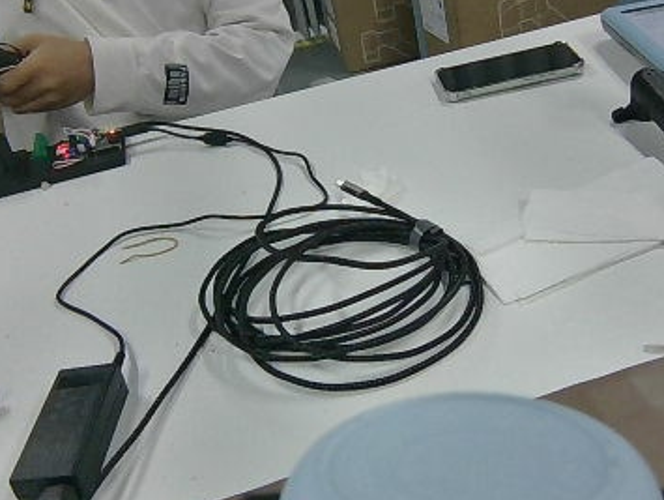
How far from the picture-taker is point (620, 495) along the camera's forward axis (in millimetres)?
118

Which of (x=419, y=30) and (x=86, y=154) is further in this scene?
(x=419, y=30)

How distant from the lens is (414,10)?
2.819 m

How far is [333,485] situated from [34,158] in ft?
3.154

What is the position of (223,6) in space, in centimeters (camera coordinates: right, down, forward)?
(-16.3, -36.7, 132.0)

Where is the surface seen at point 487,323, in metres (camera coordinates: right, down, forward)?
(0.117, 0.055, 0.649)

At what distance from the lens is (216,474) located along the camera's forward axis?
58.2 centimetres

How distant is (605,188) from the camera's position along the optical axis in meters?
0.763

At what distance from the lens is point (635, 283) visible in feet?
2.138

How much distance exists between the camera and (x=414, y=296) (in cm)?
67.3

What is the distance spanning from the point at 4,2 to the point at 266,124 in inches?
20.75

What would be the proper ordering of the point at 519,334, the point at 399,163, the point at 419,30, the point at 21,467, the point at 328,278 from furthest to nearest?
the point at 419,30 → the point at 399,163 → the point at 328,278 → the point at 519,334 → the point at 21,467

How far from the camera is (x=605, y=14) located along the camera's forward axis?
3.338 ft

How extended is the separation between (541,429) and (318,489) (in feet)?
0.121

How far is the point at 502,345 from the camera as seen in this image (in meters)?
0.626

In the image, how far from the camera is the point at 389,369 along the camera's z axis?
0.630 meters

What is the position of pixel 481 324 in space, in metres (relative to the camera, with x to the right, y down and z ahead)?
(0.112, 0.056, 0.648)

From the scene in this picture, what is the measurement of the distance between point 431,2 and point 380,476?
2.663 metres

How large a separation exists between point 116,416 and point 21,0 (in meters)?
0.858

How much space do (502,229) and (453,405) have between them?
61.5 cm

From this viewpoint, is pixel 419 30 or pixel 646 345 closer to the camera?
pixel 646 345

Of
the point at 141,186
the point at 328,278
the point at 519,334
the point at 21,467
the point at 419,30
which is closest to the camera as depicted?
the point at 21,467

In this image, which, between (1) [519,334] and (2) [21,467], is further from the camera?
(1) [519,334]
